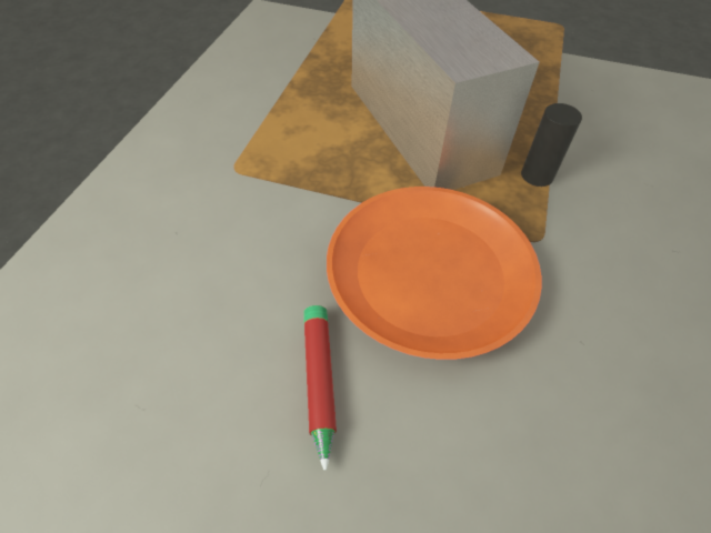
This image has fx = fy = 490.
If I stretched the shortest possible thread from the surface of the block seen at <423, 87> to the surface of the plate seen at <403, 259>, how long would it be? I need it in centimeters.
0.7
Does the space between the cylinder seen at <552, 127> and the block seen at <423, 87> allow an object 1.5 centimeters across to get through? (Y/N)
Y
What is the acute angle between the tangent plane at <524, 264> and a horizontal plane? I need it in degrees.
37
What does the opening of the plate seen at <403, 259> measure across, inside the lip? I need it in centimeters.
16.6
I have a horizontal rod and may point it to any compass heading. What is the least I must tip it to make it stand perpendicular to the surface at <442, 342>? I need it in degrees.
60
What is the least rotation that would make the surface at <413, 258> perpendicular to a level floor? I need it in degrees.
90
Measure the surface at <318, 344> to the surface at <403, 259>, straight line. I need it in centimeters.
11.3
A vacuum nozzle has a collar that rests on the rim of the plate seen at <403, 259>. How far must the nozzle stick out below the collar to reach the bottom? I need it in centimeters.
1.4
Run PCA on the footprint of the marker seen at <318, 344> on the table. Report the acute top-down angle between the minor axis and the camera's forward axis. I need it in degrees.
84
